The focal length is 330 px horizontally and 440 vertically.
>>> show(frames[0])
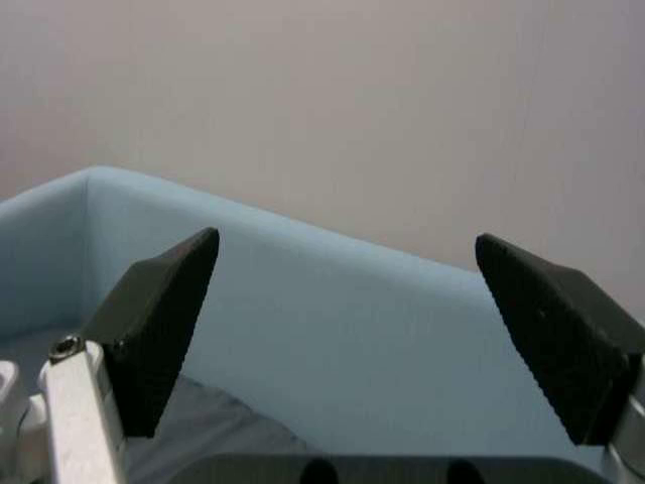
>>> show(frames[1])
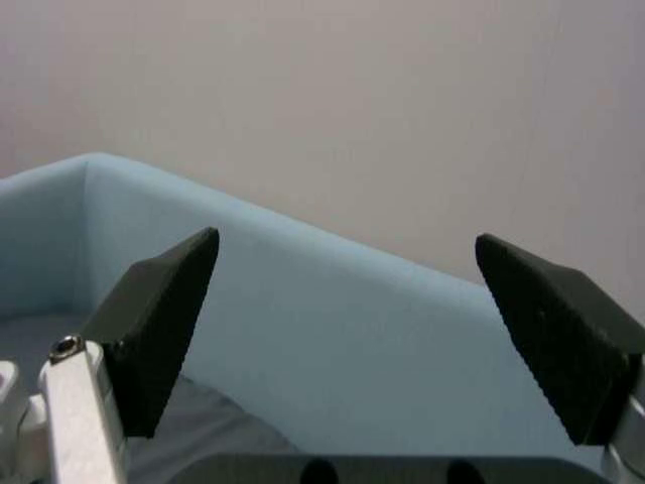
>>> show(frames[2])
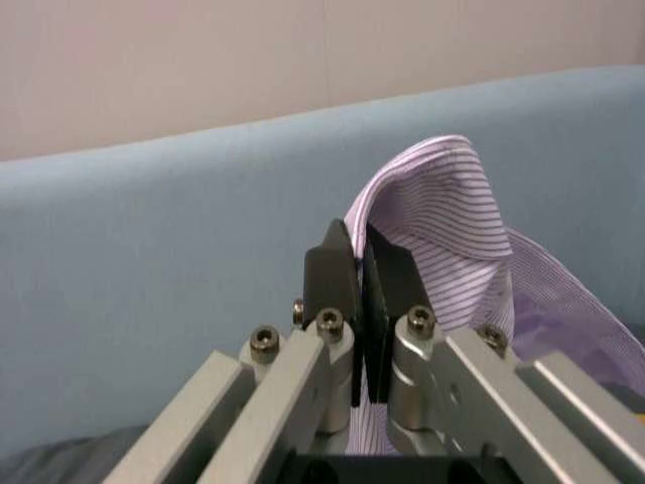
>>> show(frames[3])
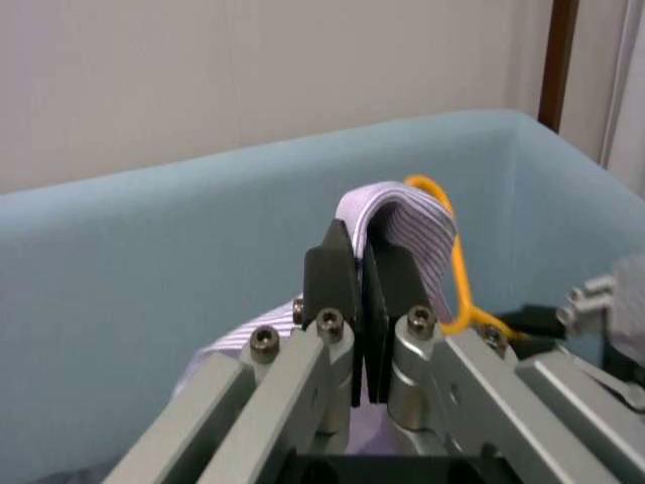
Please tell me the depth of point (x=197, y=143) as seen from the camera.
683 millimetres
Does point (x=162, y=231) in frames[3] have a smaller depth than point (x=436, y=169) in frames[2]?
no
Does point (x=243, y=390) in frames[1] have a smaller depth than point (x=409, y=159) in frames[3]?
yes
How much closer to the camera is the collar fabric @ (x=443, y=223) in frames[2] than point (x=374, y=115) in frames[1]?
300 millimetres
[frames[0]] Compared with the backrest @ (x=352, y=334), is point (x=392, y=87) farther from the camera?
yes
